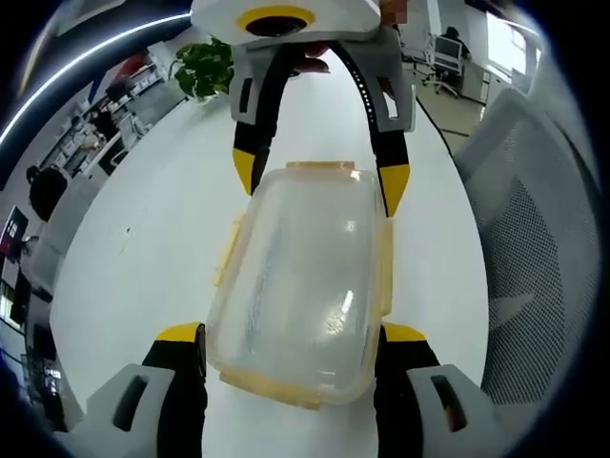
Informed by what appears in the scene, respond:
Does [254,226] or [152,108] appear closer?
[254,226]

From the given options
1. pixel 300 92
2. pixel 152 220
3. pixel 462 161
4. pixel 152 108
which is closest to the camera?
pixel 462 161

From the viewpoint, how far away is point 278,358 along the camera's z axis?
123 mm

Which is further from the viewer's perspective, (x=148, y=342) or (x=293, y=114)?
(x=293, y=114)

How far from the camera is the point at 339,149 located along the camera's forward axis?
0.296 metres

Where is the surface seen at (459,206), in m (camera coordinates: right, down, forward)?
(0.202, -0.032, 0.199)

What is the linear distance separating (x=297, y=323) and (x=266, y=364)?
0.040 meters

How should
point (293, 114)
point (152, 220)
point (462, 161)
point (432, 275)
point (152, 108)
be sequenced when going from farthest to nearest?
point (152, 108) > point (293, 114) > point (152, 220) > point (462, 161) > point (432, 275)

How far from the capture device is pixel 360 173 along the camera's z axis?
7.46 inches

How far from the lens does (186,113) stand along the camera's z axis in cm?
71.1

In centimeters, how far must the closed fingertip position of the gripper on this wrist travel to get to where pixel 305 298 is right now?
2.2

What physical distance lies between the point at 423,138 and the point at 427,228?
19.2cm

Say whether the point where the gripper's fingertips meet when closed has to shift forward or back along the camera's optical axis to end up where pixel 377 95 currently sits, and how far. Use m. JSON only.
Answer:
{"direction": "back", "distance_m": 0.032}

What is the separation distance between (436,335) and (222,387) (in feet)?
0.707

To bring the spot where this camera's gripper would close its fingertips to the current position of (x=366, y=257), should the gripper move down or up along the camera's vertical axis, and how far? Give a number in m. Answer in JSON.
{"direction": "up", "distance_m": 0.030}

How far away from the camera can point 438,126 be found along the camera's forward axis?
1.526m

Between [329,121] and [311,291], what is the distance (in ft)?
1.095

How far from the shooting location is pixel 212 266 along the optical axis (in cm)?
23.0

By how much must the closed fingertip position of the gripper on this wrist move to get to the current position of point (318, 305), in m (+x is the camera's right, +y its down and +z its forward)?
(0.015, 0.004, 0.016)

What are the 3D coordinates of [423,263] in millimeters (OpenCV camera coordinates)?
(124, 33, 177)

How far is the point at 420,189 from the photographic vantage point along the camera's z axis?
225mm

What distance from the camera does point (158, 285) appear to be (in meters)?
0.232

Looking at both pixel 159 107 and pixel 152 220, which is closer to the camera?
pixel 152 220

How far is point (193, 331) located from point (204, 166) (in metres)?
0.360

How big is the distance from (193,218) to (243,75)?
0.237 m

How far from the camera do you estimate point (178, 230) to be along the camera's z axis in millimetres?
279

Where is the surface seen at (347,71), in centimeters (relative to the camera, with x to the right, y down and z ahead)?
(16.8, -59.3, 55.9)
